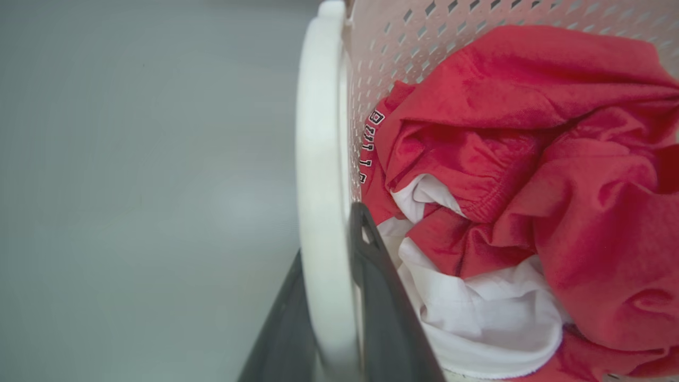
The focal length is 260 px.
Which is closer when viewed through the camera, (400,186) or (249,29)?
(400,186)

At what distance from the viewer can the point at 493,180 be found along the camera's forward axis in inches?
6.08

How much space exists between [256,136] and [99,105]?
0.224 metres

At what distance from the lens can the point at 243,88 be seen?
0.358m

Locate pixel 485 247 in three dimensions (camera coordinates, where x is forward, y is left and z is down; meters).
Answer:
(0.159, -0.090, 0.028)

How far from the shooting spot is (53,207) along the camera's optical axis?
0.289 metres

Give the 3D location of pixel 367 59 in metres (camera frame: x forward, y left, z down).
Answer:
(0.143, -0.015, -0.080)

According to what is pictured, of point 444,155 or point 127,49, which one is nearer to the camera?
point 444,155

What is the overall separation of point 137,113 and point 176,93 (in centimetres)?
5.7

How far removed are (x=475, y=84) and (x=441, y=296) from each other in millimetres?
128

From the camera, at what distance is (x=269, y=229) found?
0.945 feet

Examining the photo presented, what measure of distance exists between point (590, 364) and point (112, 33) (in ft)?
1.978

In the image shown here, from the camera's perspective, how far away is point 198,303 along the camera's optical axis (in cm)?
28.2

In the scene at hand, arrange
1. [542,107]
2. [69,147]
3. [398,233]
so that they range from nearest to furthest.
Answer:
[542,107] → [398,233] → [69,147]

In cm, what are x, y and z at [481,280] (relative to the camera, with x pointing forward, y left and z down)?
(15.9, -8.8, 4.8)

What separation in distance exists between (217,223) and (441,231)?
0.241 metres

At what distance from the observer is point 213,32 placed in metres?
0.360

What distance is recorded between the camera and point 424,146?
167mm

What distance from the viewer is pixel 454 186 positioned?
0.158m

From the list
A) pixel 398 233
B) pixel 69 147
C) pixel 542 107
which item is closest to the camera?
pixel 542 107

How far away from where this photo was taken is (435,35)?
0.526ft

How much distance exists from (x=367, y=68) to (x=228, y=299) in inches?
10.53

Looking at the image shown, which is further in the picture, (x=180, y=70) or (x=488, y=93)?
(x=180, y=70)
